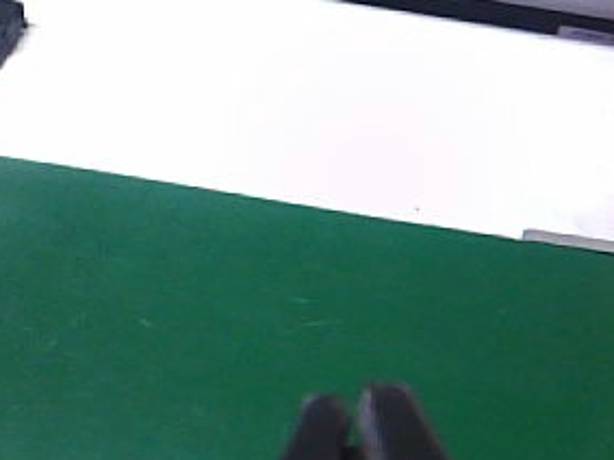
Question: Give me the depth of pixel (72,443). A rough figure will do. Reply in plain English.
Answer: Depth: 305 millimetres.

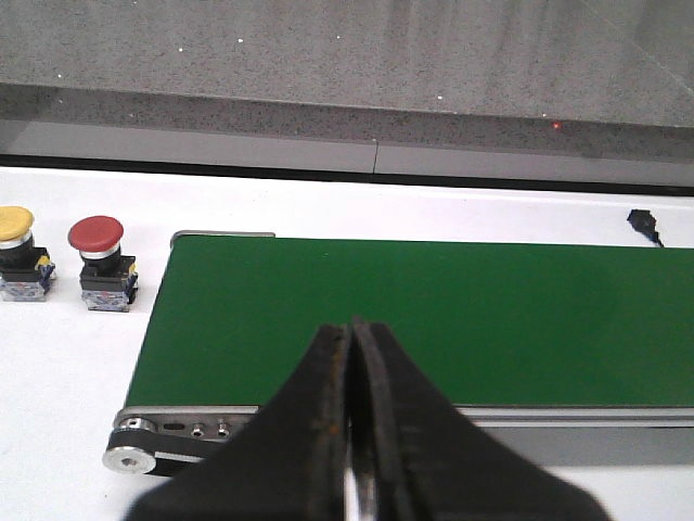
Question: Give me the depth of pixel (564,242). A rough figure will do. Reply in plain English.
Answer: Depth: 558 millimetres.

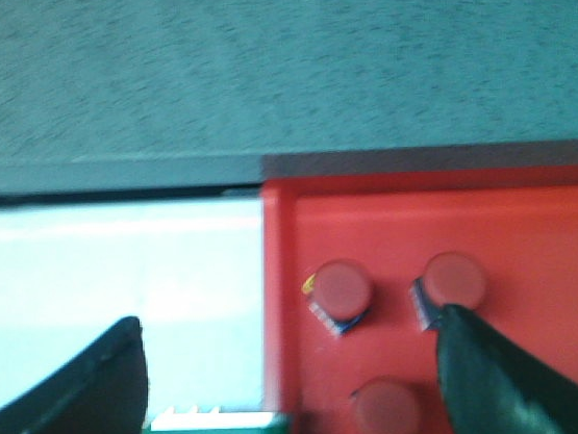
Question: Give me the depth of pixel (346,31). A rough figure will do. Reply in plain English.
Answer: Depth: 364 millimetres.

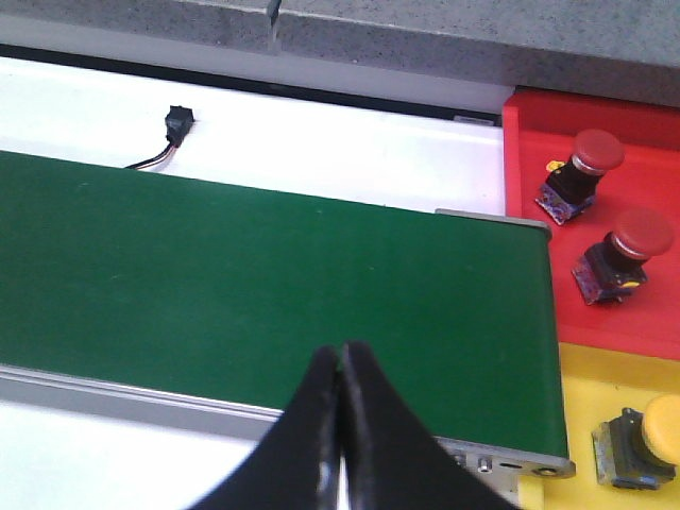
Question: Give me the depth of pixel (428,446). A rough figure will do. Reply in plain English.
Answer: Depth: 73 millimetres.

